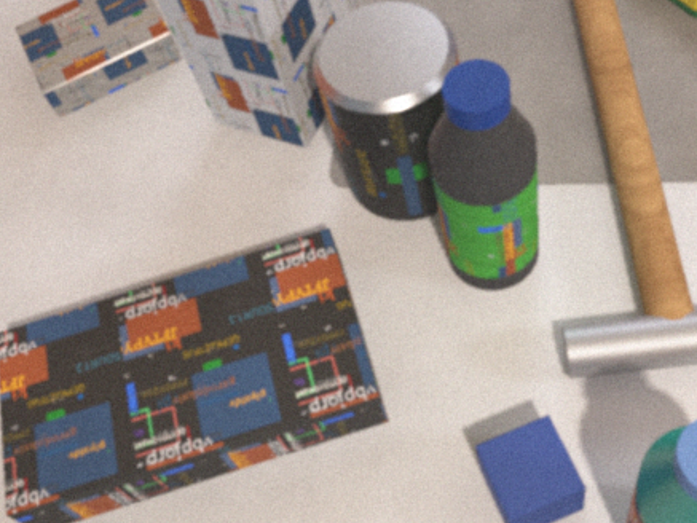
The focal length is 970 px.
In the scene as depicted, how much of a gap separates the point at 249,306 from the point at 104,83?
224 millimetres

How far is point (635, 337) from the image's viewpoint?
477 millimetres

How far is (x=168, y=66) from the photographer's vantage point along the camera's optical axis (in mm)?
661

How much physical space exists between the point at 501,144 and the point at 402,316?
137mm

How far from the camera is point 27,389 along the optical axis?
0.51 meters

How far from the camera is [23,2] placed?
71.8 cm

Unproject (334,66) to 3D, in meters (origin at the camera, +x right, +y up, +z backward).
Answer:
(-0.007, 0.098, -0.487)

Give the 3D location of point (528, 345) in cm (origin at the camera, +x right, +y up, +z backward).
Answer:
(9.6, -4.4, -51.5)

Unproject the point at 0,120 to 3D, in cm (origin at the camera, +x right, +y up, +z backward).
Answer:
(-23.5, 9.6, -66.3)

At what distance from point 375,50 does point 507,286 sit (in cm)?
14.8

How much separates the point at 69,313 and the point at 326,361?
0.15m

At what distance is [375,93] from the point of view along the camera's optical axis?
18.66 inches

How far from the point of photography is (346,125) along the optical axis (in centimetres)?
49.3

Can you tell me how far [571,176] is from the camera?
1.837 ft

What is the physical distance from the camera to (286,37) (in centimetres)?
53.5

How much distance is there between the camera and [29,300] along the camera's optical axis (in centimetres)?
58.6
